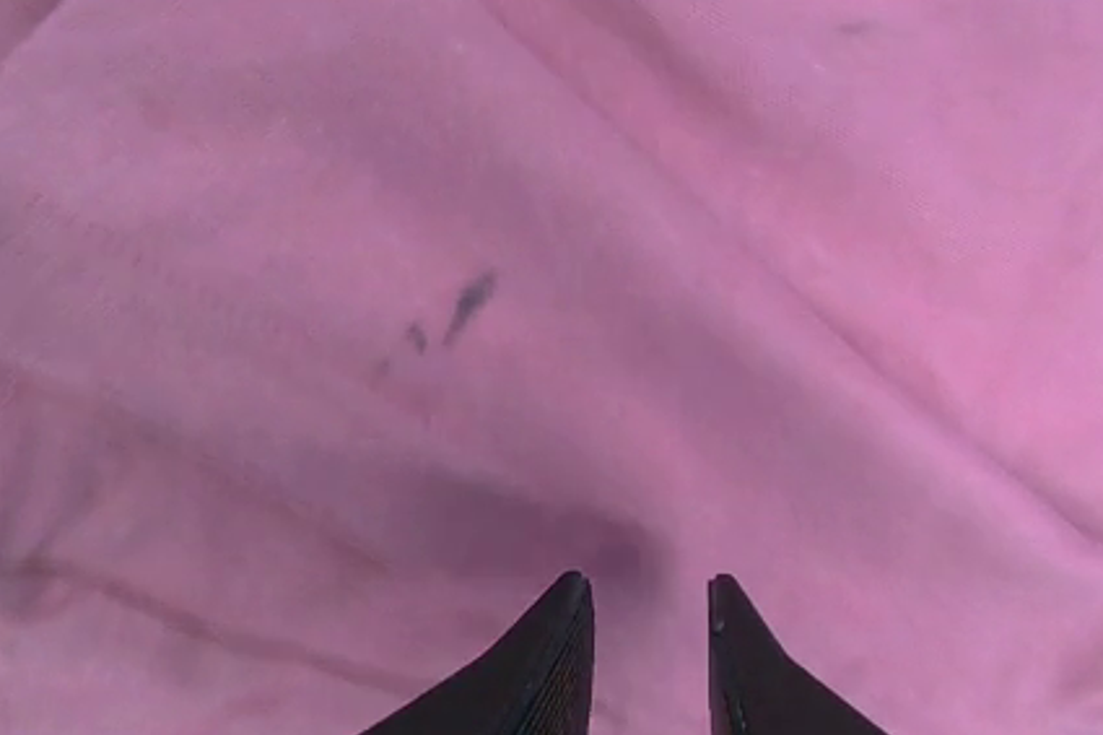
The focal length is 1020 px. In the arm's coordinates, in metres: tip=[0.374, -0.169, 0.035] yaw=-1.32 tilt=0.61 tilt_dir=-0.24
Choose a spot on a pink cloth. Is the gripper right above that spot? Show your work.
Pink cloth: at (920, 266)
Going straight down, the gripper lands at: (604, 517)
Gap right in the picture ≈ 0.056 m
Gap up in the picture ≈ 0.039 m
Picture right, in the arm's axes = (cos(yaw), sin(yaw)) = (cos(-1.32), sin(-1.32)) = (0.248, -0.969)
Picture up, in the arm's axes = (-sin(yaw), cos(yaw)) = (0.969, 0.248)
Move = gap right * picture right + gap up * picture up = 0.056 * (0.248, -0.969) + 0.039 * (0.969, 0.248) = (0.052, -0.045) m
Goal = tip + move = (0.374, -0.169) + (0.052, -0.045) = (0.426, -0.214) m
Distance to move = sqrt(0.052^2 + (-0.045)^2) = 0.069 m
Lined up (within 0.02 m)? 0.069 >= 0.02, so no
